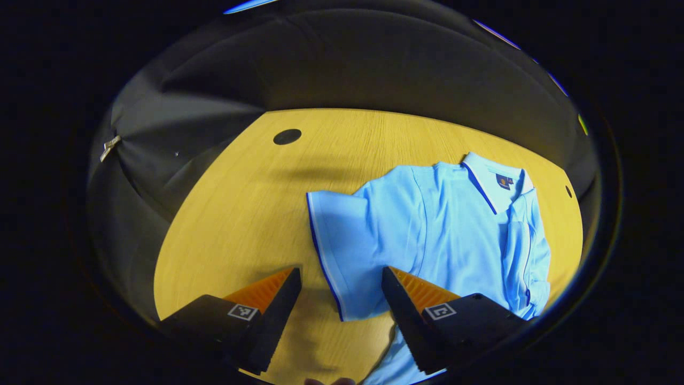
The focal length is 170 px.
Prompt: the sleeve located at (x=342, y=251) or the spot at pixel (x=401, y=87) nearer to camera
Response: The sleeve located at (x=342, y=251)

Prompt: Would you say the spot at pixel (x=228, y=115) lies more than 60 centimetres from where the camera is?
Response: No

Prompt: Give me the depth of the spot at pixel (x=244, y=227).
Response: 7.0 inches

